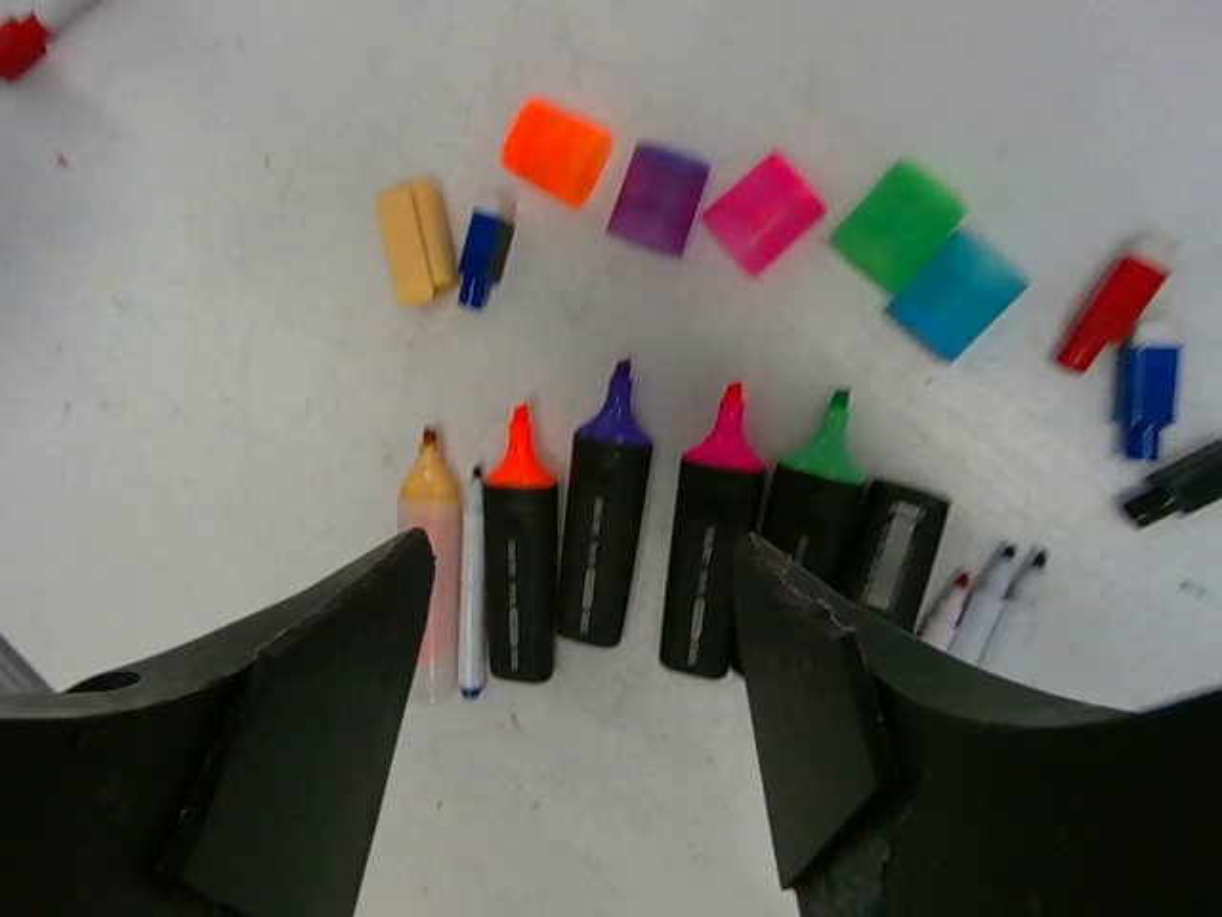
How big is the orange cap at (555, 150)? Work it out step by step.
Physical size ≈ 3.3 cm
Opposite edges: (511, 128), (600, 173)
Size in pixels = √((600 - 511)² + (173 - 128)²) = 100 px
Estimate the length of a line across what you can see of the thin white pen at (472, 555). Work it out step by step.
Physical size ≈ 8.6 cm
Opposite edges: (472, 474), (472, 698)
Size in pixels = 698 - 474 = 224 px
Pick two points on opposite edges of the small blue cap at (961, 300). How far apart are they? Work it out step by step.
Physical size ≈ 2.5 cm
Opposite edges: (925, 267), (988, 325)
Size in pixels = √((988 - 925)² + (325 - 267)²) = 86 px
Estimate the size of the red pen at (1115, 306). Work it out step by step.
Physical size ≈ 4.6 cm
Opposite edges: (1073, 371), (1163, 236)
Size in pixels = √((1163 - 1073)² + (371 - 236)²) = 162 px
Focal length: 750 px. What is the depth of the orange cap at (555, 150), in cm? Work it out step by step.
Distance = focal length × physical size / size in pixels = 750 × 3.3 / 100 = 24.8 cm
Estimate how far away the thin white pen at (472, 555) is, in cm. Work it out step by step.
Distance = focal length × physical size / size in pixels = 750 × 8.6 / 224 = 28.8 cm
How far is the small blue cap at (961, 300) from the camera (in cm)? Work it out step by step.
Distance = focal length × physical size / size in pixels = 750 × 2.5 / 86 = 21.8 cm
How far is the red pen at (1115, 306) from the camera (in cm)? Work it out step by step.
Distance = focal length × physical size / size in pixels = 750 × 4.6 / 162 = 21.3 cm
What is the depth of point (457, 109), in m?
0.268
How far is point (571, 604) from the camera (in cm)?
26.1
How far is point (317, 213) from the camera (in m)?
0.288
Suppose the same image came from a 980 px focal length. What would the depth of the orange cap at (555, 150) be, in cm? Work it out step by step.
Distance = focal length × physical size / size in pixels = 980 × 3.3 / 100 = 32.3 cm
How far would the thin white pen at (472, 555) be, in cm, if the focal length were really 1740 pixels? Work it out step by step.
Distance = focal length × physical size / size in pixels = 1740 × 8.6 / 224 = 66.8 cm
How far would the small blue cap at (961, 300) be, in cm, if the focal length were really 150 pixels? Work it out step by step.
Distance = focal length × physical size / size in pixels = 150 × 2.5 / 86 = 4.4 cm
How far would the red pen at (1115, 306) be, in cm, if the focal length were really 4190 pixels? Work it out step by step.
Distance = focal length × physical size / size in pixels = 4190 × 4.6 / 162 = 119.0 cm
